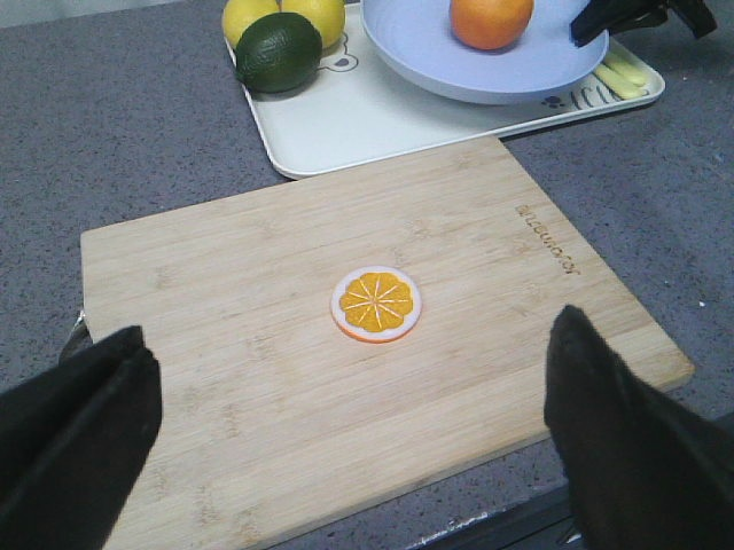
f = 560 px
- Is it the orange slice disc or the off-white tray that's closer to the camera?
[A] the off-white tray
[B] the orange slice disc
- B
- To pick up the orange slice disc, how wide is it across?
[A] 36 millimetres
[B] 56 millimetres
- B
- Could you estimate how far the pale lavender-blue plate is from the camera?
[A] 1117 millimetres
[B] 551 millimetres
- B
